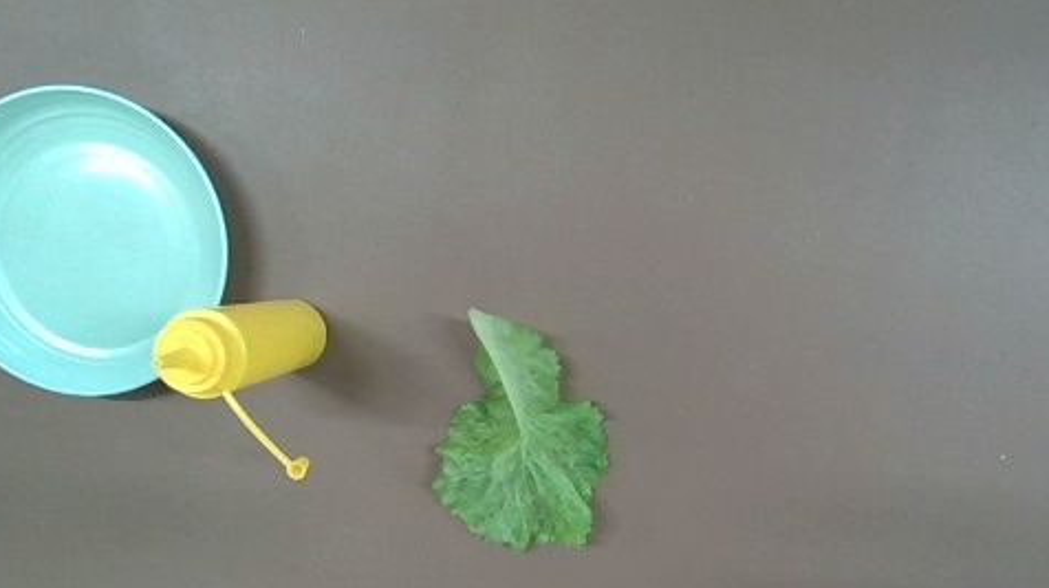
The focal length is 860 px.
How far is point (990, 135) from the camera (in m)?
0.546
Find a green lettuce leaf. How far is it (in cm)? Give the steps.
Pixel: (521, 456)
Edges: (502, 544), (548, 345)
Apparent span = sqrt((548 - 502)^2 + (544 - 345)^2) = 204 px
True span: about 14.3 cm
Depth = focal length * true span / apparent span = 860 * 14.3 / 204 = 60.3 cm
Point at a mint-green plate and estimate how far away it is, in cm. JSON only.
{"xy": [73, 241], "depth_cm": 56.7}
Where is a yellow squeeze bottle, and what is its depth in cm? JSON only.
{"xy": [245, 346], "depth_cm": 44.8}
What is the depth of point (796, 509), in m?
0.587
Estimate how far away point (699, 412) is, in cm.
57.9
